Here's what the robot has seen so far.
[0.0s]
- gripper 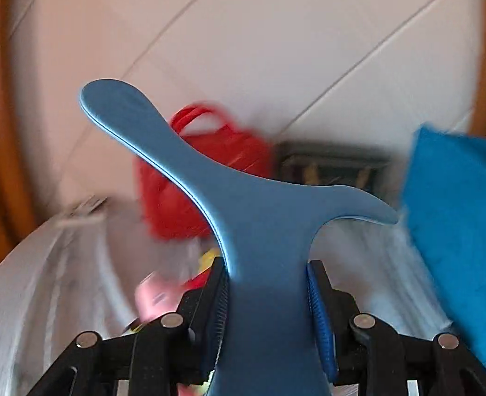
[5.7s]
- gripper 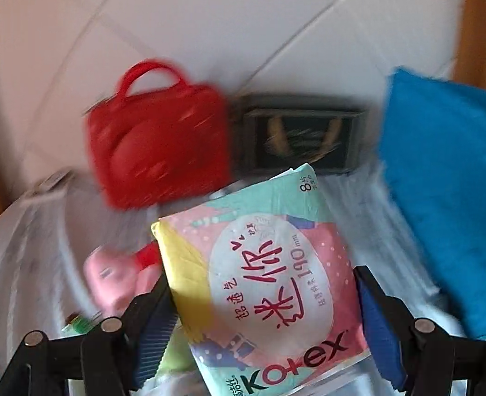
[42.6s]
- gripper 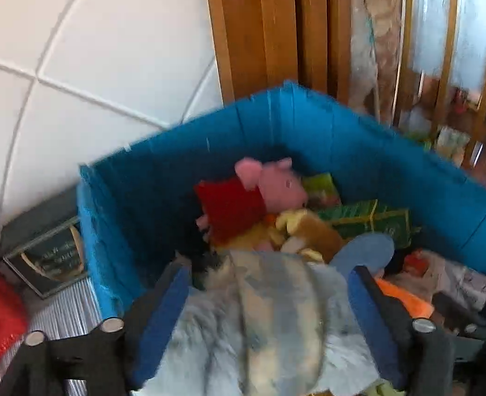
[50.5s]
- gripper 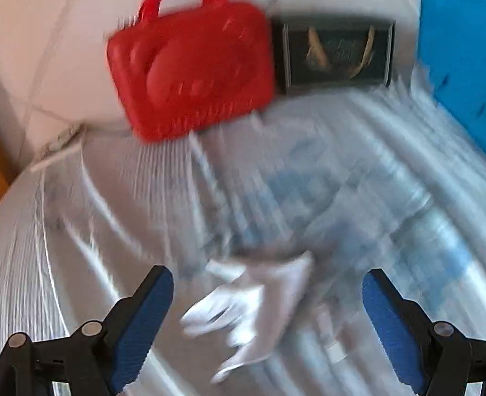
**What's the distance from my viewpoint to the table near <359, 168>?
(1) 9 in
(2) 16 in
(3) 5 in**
(2) 16 in

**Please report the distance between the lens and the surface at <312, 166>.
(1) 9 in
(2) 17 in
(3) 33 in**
(2) 17 in

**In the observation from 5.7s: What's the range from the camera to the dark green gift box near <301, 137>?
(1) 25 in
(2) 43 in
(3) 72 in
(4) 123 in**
(1) 25 in

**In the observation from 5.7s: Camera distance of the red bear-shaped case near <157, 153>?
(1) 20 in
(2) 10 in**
(1) 20 in

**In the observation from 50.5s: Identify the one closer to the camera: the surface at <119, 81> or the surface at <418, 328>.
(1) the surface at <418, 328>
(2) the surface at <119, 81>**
(1) the surface at <418, 328>

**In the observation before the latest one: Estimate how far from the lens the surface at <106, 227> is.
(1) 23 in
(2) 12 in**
(2) 12 in

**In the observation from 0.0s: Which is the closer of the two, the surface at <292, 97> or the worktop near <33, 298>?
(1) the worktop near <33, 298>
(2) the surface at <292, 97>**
(1) the worktop near <33, 298>

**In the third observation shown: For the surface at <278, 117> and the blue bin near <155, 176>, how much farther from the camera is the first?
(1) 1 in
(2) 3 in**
(2) 3 in

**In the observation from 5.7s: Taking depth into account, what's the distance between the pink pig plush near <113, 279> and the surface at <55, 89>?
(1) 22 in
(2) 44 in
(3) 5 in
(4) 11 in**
(1) 22 in

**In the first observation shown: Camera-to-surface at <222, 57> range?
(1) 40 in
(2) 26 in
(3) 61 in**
(2) 26 in

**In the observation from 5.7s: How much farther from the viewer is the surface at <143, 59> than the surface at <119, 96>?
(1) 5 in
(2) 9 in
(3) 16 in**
(1) 5 in

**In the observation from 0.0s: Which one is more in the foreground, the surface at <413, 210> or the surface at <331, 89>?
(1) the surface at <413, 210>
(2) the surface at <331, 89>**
(1) the surface at <413, 210>

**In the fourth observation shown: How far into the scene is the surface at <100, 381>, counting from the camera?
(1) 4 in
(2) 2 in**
(2) 2 in

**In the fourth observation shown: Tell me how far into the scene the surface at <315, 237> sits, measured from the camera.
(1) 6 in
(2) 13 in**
(2) 13 in

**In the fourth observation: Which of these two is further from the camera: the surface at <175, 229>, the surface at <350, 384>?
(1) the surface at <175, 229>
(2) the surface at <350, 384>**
(1) the surface at <175, 229>

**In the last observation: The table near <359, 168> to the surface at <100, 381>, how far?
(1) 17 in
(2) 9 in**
(1) 17 in

